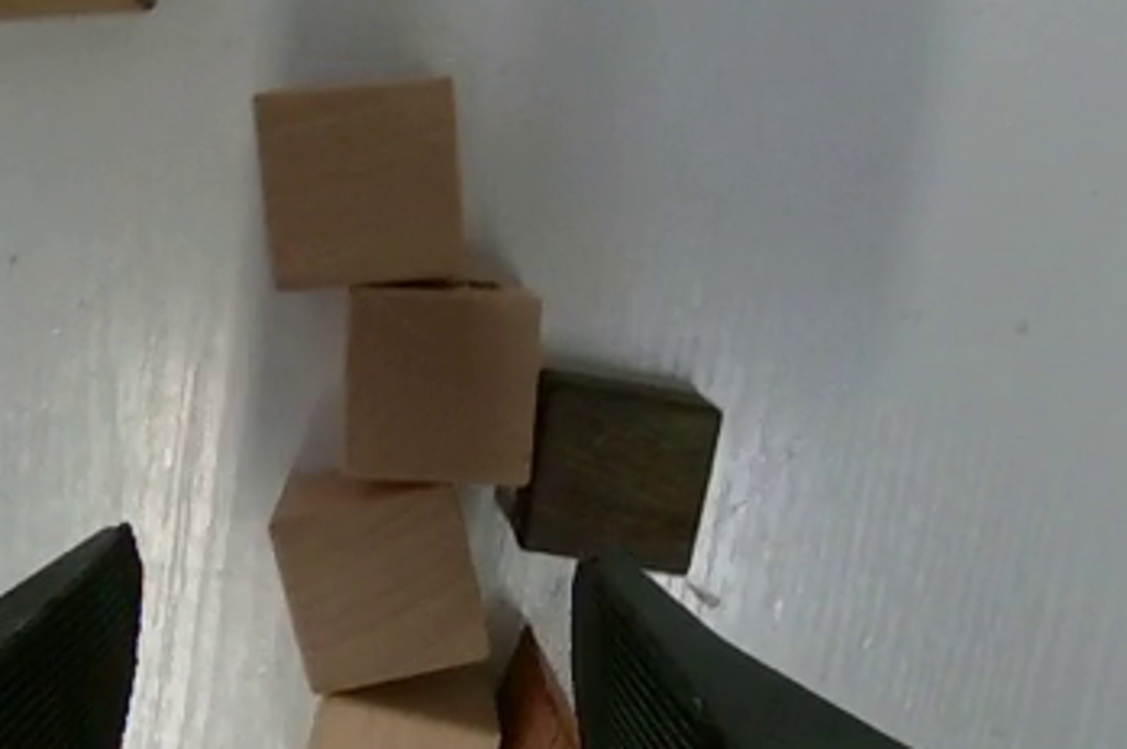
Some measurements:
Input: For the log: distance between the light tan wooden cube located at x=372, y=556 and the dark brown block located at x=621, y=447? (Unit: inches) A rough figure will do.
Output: 2
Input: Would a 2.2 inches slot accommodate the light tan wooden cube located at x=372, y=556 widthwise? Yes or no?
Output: yes
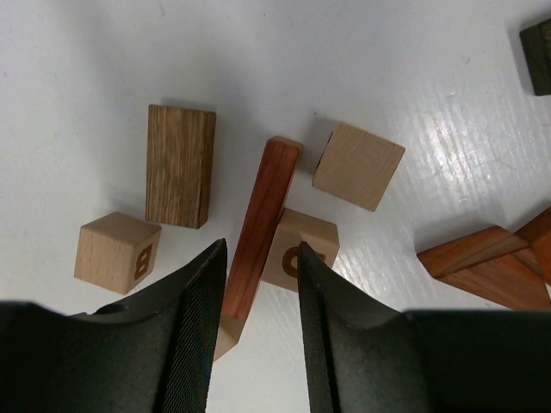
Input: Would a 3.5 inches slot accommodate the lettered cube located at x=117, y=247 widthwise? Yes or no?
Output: yes
